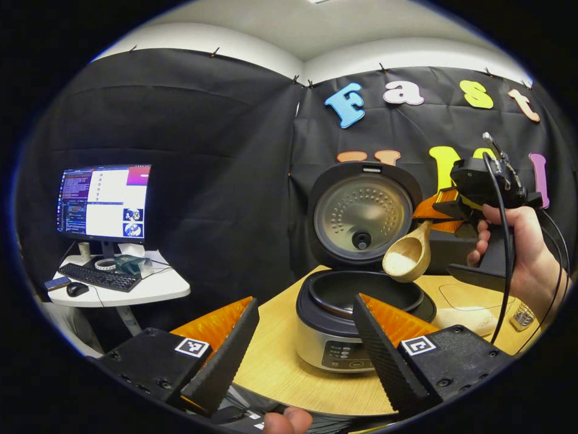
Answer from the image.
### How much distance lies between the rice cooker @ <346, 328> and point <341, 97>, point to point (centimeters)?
121 centimeters

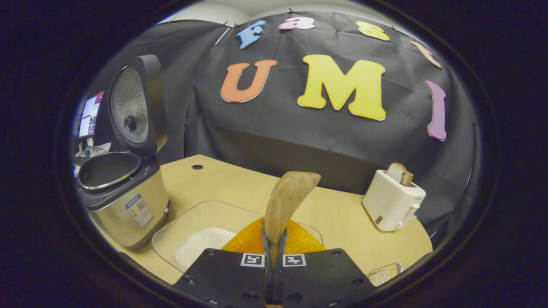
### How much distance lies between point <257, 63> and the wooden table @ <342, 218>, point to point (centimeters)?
85 centimeters

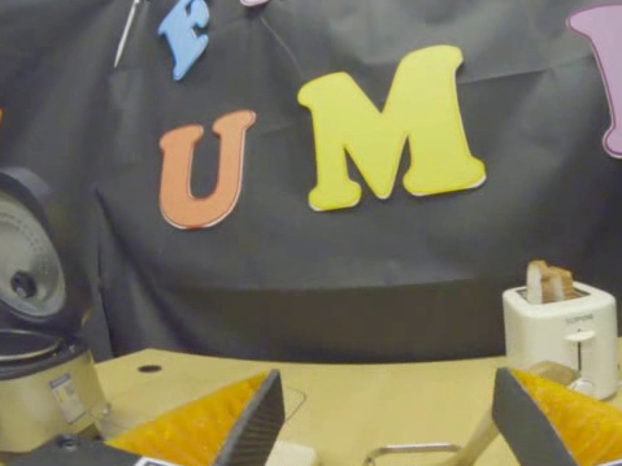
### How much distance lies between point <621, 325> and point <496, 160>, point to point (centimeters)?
39 centimeters

